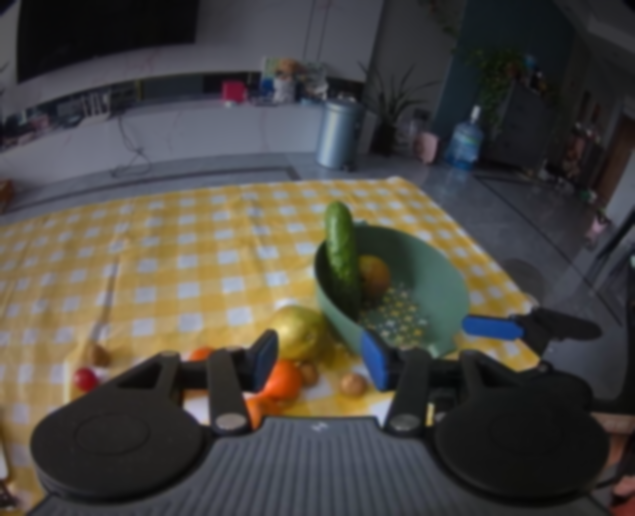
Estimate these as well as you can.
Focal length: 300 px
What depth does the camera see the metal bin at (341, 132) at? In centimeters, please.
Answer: 154 cm
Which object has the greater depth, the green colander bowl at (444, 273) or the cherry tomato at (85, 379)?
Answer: the green colander bowl
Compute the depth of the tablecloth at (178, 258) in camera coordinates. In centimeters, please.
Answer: 41 cm
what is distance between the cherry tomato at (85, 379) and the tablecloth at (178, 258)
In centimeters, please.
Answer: 23 cm
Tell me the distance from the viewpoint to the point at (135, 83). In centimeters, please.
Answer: 127 cm
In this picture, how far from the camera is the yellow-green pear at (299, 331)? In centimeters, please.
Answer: 28 cm
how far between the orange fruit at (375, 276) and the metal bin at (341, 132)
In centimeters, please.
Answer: 140 cm
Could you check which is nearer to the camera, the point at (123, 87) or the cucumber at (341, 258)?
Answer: the cucumber at (341, 258)
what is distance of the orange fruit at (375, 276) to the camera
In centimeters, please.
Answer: 37 cm
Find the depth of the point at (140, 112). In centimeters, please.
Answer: 128 cm
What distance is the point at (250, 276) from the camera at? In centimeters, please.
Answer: 41 cm
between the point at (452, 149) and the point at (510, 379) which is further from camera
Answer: the point at (452, 149)
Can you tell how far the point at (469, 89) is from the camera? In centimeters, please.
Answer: 205 cm
